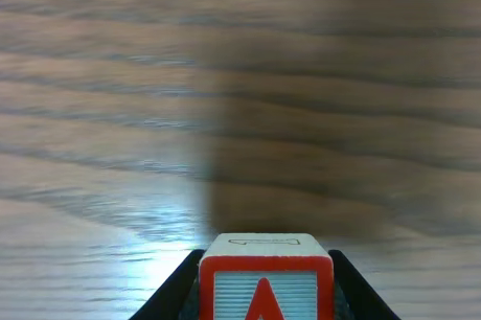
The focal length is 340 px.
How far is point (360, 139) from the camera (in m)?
0.11
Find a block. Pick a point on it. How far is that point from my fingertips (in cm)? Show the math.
Where the fingertips would meet: at (260, 268), depth: about 9.5 cm
Block: at (265, 271), depth: about 7.8 cm
Ahead = object depth - fingertip depth = 7.8 - 9.5 = -1.7 cm
Right of the fingertips: about 0.1 cm
Down from the fingertips: about -0.5 cm
Distance = sqrt(ahead^2 + right^2 + down^2) = sqrt((-1.7)^2 + 0.1^2 + (-0.5)^2) = 1.8 cm
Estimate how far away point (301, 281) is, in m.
0.08
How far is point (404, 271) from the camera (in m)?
0.11
